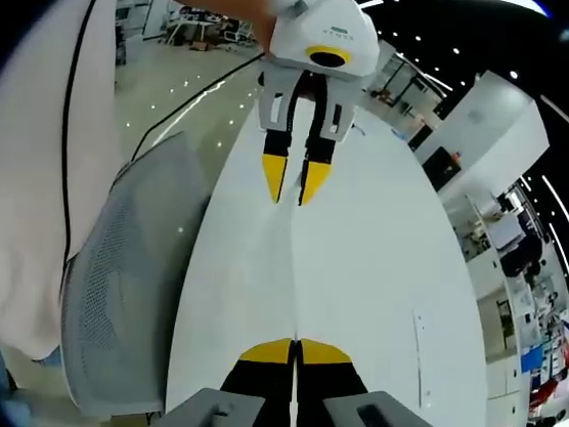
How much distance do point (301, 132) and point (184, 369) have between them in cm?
80.6

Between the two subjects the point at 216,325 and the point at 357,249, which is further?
the point at 357,249

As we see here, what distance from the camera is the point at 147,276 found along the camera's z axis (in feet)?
0.905

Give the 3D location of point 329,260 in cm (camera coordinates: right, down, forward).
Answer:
(10.0, 10.5, 47.1)

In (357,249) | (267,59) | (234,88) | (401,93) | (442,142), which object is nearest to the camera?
(267,59)

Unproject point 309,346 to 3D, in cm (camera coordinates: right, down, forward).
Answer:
(1.2, 6.4, 9.0)

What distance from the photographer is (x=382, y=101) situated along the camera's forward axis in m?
5.355

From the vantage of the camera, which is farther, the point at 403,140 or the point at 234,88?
the point at 234,88

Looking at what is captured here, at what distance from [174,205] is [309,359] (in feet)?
1.184

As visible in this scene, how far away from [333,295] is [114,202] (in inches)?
16.92

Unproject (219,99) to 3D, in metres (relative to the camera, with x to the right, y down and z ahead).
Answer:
(-0.945, -1.668, 2.736)

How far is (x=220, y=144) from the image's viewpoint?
212.1 centimetres

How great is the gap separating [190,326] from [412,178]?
1.228 meters

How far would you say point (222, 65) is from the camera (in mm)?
3648

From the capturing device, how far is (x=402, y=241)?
0.644 m

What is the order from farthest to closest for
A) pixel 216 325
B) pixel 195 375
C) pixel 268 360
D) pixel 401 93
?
1. pixel 401 93
2. pixel 216 325
3. pixel 195 375
4. pixel 268 360

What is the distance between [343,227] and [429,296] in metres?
0.378

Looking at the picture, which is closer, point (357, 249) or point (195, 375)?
point (195, 375)

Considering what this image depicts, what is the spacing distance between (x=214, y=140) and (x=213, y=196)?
191.8 centimetres

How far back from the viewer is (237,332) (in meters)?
0.307

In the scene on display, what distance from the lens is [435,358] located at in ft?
1.319

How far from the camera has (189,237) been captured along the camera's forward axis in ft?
1.283

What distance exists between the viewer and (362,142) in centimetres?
101.5
